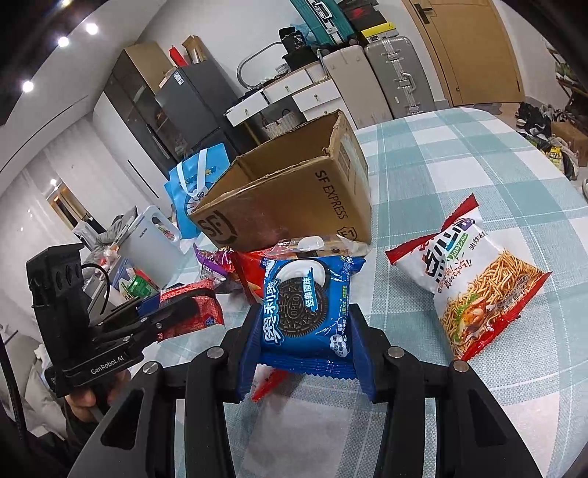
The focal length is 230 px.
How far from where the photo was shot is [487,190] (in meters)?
0.20

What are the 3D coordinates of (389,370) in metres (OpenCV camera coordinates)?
(0.030, 0.041, 0.069)

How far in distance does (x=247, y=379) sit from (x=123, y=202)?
3694mm

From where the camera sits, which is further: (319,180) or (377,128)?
(377,128)

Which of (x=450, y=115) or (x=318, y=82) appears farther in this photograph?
(x=318, y=82)

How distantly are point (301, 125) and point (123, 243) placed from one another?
23.98 inches

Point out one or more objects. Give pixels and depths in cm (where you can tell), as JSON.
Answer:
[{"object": "box", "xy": [294, 206], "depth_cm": 21.5}, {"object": "red packet", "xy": [195, 309]}, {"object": "blue Oreo packet", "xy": [307, 305], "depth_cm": 10.9}, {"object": "white-and-red noodle snack bag", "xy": [474, 283], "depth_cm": 10.7}]

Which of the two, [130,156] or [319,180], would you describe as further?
[130,156]

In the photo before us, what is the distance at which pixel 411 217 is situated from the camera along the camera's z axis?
0.23m

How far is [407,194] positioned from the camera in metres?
0.26

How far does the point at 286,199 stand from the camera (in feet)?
0.69

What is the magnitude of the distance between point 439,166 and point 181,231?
76.8 centimetres

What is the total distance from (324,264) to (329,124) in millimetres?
254

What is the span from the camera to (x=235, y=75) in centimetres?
218.0

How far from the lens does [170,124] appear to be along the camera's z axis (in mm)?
2131

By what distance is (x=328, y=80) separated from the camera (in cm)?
143.9

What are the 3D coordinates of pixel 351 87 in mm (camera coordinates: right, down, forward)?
(376, -1351, 1431)

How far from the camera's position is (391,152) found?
1.172 feet
